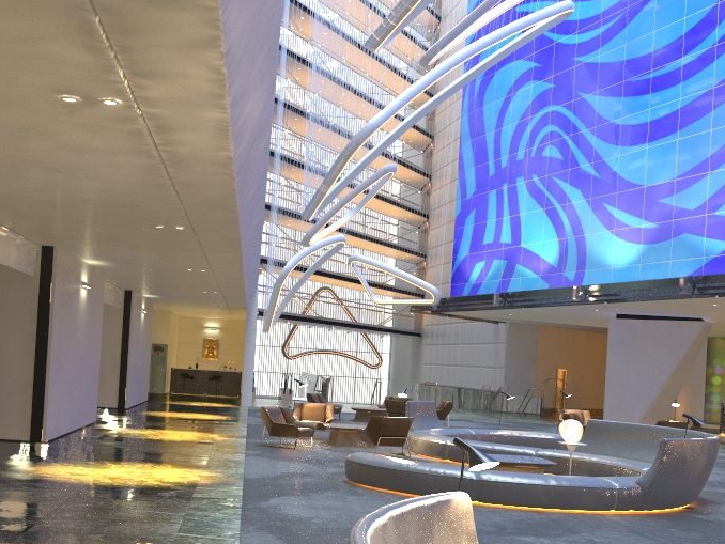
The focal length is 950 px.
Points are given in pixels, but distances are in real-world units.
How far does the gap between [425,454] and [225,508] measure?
798 centimetres

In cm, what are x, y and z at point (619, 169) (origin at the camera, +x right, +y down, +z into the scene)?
(871, -344, 3350)

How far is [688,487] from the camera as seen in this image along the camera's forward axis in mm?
12614

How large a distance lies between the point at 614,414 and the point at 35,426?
2427cm

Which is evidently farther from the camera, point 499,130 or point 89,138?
point 499,130

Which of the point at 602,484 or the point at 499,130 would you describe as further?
the point at 499,130

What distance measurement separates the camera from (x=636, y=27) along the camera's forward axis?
33.5 meters

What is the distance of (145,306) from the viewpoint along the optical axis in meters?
30.1

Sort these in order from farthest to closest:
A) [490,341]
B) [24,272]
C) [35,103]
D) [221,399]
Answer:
[490,341]
[221,399]
[24,272]
[35,103]

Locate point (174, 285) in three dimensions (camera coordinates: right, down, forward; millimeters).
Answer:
(-4893, 357, 24498)

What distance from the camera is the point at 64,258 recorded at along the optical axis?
16924mm

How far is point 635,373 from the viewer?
115 ft

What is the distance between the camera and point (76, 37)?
543 cm

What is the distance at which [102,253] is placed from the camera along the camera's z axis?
17294mm

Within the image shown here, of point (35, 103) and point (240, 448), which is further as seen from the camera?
point (240, 448)

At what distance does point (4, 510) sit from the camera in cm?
920

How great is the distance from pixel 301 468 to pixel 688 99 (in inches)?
839

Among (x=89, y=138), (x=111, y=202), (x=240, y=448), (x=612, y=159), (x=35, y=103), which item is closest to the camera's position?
(x=35, y=103)

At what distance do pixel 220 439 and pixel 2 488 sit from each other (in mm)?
8452

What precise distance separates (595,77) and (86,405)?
76.0 ft

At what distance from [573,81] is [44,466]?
2835 centimetres

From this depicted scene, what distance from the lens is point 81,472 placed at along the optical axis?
40.8 feet

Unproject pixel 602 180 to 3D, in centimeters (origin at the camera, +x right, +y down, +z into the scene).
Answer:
(833, -315, 3427)
